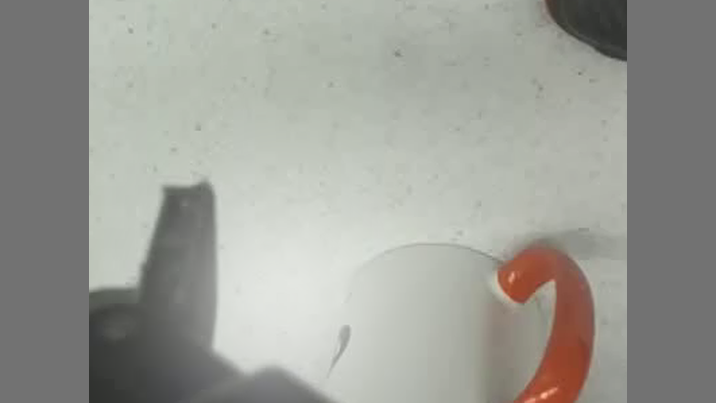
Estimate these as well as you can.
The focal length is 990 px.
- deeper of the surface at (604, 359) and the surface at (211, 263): The surface at (604, 359)
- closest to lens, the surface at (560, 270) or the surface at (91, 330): The surface at (91, 330)
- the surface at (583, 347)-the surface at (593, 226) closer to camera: The surface at (583, 347)
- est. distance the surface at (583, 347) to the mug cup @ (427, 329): 5.8 centimetres
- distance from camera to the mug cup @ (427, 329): 36.5 centimetres
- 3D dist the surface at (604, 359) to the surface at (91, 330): 34.1 centimetres
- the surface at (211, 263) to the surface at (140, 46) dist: 23.7 centimetres
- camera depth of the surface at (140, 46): 37.1 centimetres
